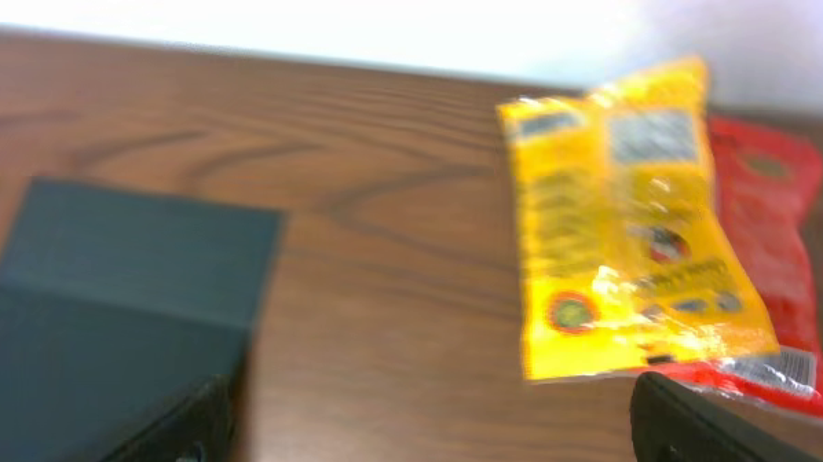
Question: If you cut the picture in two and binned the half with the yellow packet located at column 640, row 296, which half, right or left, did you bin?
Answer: Right

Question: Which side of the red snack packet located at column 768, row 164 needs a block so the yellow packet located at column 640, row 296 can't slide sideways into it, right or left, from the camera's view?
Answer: Left

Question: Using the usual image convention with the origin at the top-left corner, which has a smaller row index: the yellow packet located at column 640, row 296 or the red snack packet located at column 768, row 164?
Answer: The red snack packet

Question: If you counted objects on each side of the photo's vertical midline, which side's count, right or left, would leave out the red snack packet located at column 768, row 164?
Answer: Left

